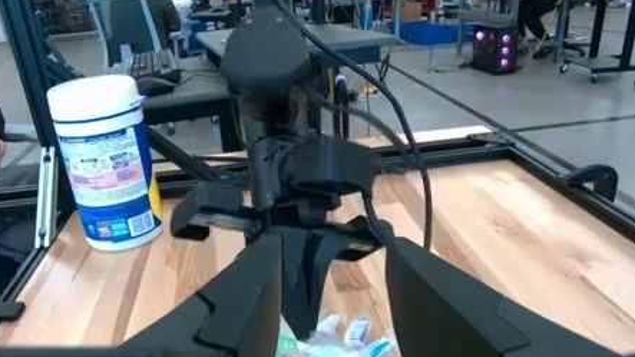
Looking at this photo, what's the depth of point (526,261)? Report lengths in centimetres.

55cm

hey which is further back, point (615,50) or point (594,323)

point (615,50)

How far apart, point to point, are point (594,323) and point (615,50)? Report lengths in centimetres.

582cm

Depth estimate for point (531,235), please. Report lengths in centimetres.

60cm

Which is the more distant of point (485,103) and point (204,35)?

point (485,103)

